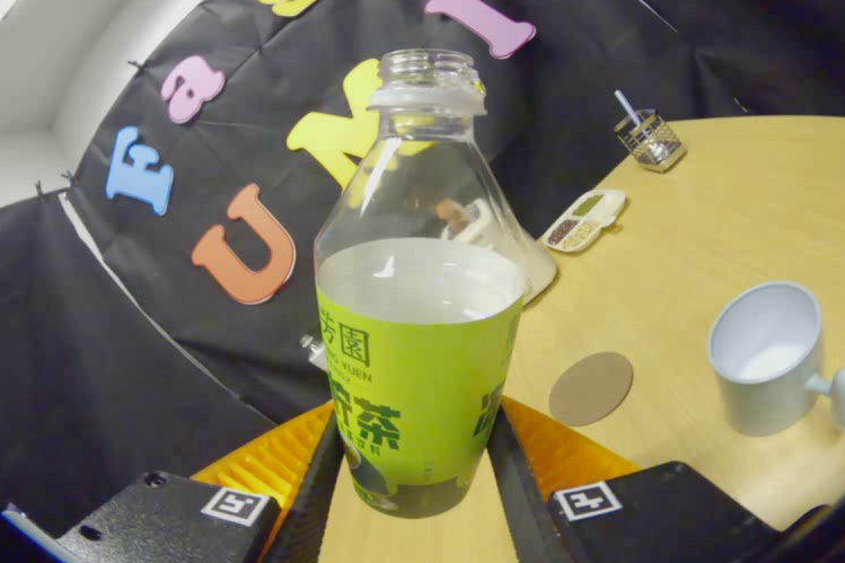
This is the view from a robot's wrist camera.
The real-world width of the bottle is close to 2.2 in.
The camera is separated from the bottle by 3.3 in.
